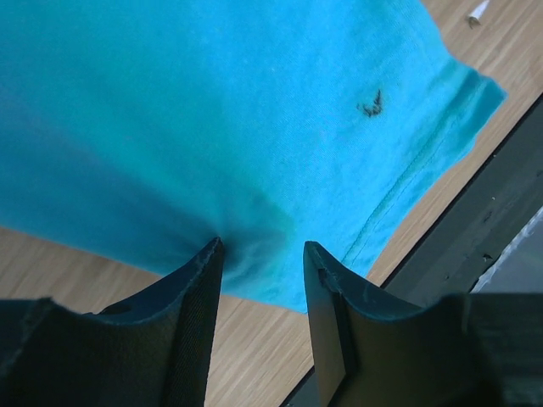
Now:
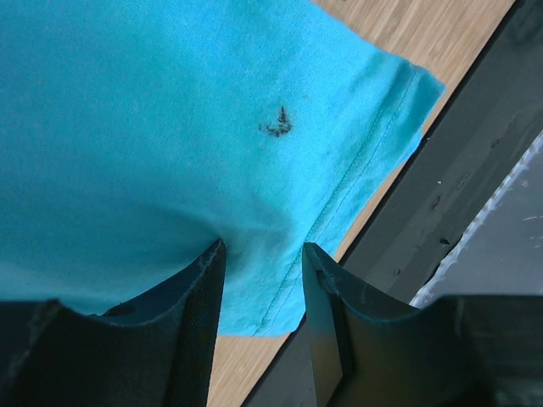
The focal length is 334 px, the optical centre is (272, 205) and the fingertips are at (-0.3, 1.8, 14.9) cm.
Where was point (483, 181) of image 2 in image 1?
[525, 205]
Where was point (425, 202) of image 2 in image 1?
[479, 214]
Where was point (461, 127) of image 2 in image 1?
[519, 152]
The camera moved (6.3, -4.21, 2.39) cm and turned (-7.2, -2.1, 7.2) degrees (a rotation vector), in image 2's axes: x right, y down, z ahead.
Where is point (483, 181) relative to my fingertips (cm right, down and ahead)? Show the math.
Match in image 1: (525, 205)
Lens distortion: small
Without the rotation = (525, 205) rotated by (7.2, 2.1, -7.2) degrees = (544, 128)
Parallax in x = 544 − 483 = 61 px
Pixels from centre = 544 − 272 = 272 px
Depth = (focal length × move right − pixels from centre × move ahead) / parallax = (334 × 6.3 − 272 × 2.39) / 61 = (2104.2 − 650.08) / 61 = 1454.12 / 61 = 23.8 cm
Right of the camera ≈ 15.2 cm
Down from the camera ≈ -1.8 cm
From the fingertips = (right, down, depth) − fingertips = (15.2, -1.8, 23.8) − (-0.3, 1.8, 14.9) = (15.5, -3.6, 8.9) cm
Would the fingertips close on that exact spot? no
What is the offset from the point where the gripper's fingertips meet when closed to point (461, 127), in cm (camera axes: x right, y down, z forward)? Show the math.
Match in image 1: (519, 152)
Lens distortion: small
Without the rotation = (519, 152) rotated by (7.2, 2.1, -7.2) degrees = (536, 72)
Parallax in x = 536 − 461 = 75 px
Pixels from centre = 536 − 272 = 264 px
Depth = (focal length × move right − pixels from centre × move ahead) / parallax = (334 × 6.3 − 264 × 2.39) / 75 = (2104.2 − 630.96) / 75 = 1473.24 / 75 = 19.6 cm
Right of the camera ≈ 11.3 cm
Down from the camera ≈ -4.6 cm
From the fingertips = (right, down, depth) − fingertips = (11.3, -4.6, 19.6) − (-0.3, 1.8, 14.9) = (11.6, -6.4, 4.7) cm
Would the fingertips close on that exact spot? no
